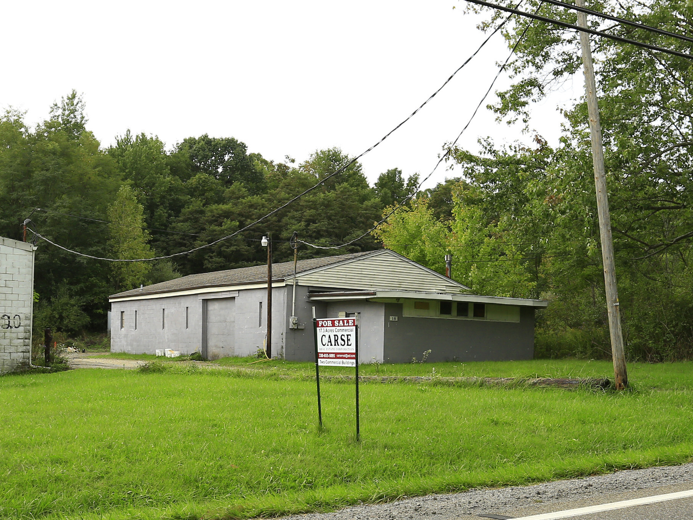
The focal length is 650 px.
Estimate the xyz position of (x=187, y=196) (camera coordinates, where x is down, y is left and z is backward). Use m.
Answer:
(-6.38, 16.00, -64.87)

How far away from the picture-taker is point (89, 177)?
50766mm

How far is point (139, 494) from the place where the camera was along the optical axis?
652cm

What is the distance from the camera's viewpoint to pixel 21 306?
19.0m

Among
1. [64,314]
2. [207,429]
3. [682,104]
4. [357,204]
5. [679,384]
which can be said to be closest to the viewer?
[207,429]

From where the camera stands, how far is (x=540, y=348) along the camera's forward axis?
28990mm

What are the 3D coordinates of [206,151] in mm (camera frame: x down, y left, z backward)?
(-12046, 15632, -72002)

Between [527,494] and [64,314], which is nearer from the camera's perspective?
[527,494]

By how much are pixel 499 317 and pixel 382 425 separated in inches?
691

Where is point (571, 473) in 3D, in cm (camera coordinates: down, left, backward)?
(245, -258, -749)

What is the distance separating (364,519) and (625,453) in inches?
169

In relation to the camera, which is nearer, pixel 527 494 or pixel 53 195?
pixel 527 494

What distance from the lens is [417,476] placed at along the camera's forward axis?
23.9 ft

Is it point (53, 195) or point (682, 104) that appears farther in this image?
point (53, 195)

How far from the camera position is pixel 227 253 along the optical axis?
2308 inches

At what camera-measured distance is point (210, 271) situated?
59.4 metres

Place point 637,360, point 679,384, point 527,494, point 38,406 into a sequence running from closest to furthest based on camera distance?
point 527,494
point 38,406
point 679,384
point 637,360

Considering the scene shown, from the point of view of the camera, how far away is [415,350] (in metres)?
23.2

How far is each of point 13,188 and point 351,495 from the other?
47529 mm

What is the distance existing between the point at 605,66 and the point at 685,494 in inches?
625

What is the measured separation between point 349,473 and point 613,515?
288 centimetres

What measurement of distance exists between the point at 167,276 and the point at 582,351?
35.7 m

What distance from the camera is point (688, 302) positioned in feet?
78.4
